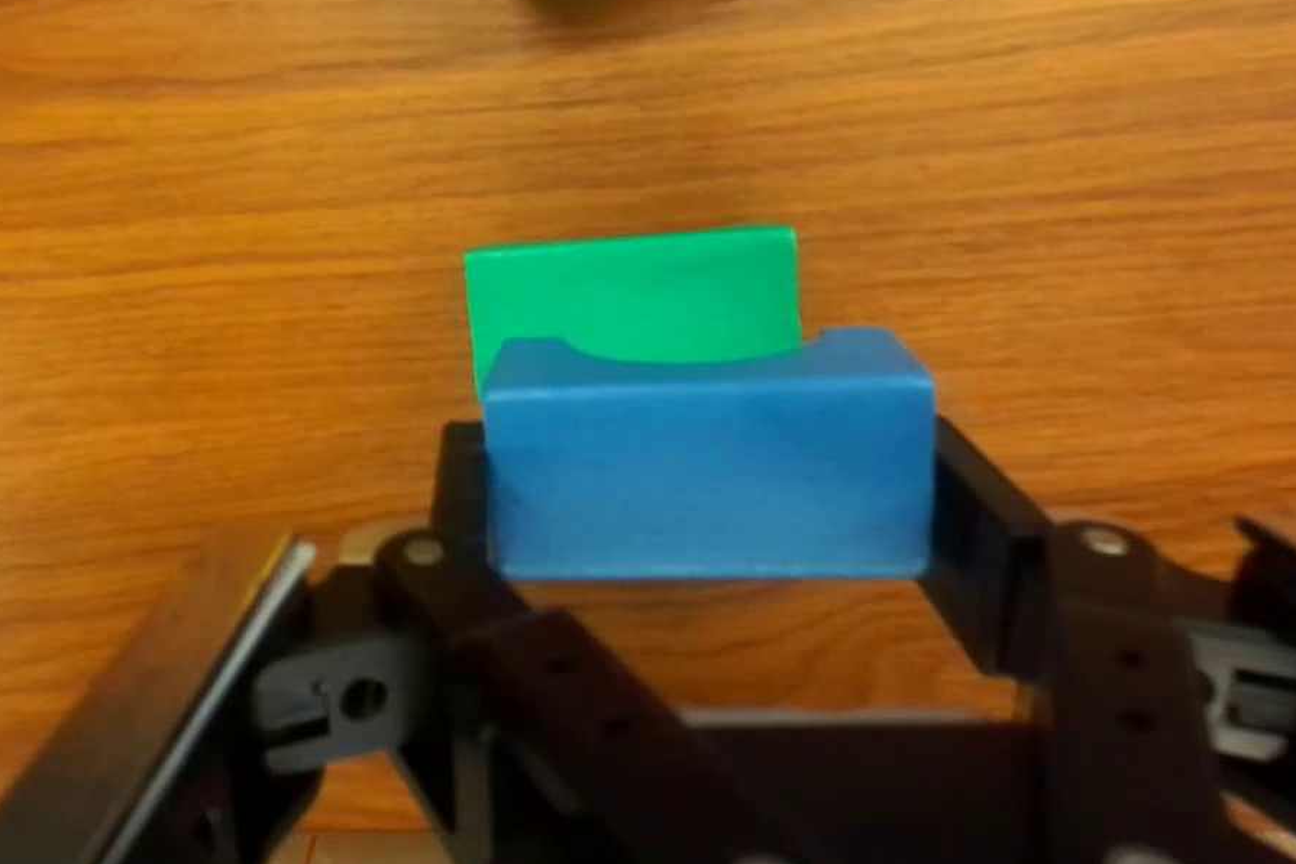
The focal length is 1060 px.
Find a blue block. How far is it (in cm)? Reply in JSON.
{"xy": [681, 471], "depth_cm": 15.0}
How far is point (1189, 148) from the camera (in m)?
0.237
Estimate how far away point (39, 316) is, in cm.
27.6
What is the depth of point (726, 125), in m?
0.248
